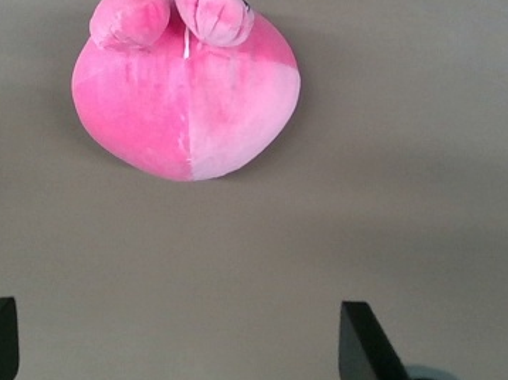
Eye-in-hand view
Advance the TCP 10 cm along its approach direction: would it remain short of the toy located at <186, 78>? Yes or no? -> yes
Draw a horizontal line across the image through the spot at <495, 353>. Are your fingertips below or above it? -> above
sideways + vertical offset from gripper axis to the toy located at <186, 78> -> 1.2 cm left and 5.9 cm up
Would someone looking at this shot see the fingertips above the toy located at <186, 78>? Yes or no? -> no
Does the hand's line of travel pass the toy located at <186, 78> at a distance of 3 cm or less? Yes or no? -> no
